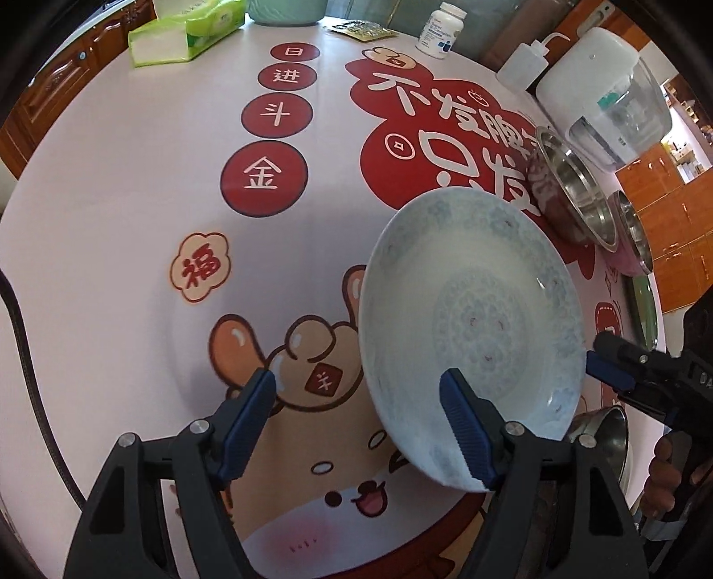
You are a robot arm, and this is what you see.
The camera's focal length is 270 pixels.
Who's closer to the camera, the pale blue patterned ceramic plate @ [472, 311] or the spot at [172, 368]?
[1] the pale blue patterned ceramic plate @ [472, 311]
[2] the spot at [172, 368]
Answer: 2
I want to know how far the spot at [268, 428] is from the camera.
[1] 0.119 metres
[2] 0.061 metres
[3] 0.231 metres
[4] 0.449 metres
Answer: 1
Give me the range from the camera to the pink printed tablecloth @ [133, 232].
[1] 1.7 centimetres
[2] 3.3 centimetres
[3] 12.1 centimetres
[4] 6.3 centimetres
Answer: 3
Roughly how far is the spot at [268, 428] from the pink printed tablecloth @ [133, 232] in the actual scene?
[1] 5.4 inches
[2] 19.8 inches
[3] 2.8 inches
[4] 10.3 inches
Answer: 1
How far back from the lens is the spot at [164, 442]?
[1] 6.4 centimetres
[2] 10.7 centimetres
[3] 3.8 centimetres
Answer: 1
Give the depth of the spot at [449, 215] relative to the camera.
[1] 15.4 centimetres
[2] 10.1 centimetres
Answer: 1
